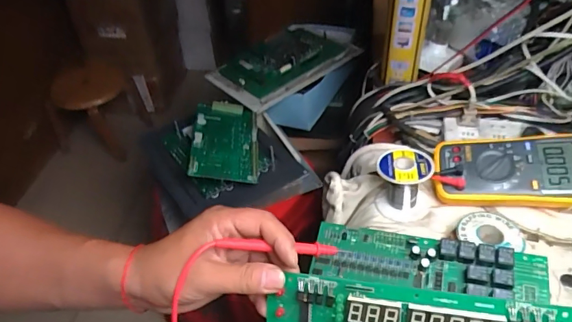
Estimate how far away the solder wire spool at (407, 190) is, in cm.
53.4
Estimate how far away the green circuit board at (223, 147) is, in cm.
81.9
